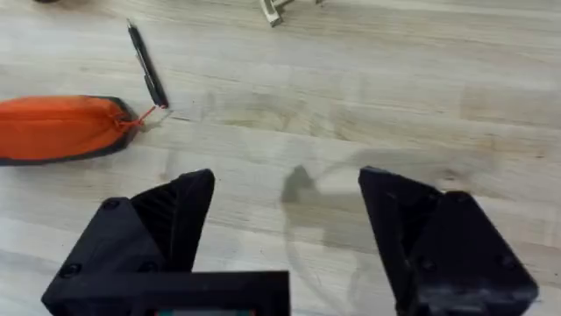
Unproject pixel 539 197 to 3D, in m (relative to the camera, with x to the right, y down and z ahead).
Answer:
(0.299, 0.052, 0.375)

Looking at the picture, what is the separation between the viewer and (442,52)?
1.329 ft

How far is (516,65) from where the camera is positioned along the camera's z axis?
0.39m

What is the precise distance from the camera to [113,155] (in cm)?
46.0

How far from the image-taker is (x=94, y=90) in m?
0.47

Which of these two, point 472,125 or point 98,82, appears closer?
point 472,125

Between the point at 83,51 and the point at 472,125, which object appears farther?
the point at 83,51

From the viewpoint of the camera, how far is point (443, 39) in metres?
0.41

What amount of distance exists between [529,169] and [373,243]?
0.663ft

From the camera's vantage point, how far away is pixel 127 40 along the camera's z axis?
0.47 metres

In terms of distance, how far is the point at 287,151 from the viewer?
423 mm

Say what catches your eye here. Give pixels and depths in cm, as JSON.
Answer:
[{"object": "bag", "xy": [62, 127], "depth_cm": 38.9}]

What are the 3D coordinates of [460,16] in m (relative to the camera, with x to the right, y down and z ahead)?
(0.223, -0.174, 0.405)

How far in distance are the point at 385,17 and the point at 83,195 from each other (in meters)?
0.48

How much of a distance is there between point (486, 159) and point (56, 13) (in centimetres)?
64.5

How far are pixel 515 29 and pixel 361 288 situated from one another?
0.37 meters

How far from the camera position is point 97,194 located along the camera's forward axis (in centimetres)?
45.9

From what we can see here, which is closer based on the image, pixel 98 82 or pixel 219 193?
pixel 219 193
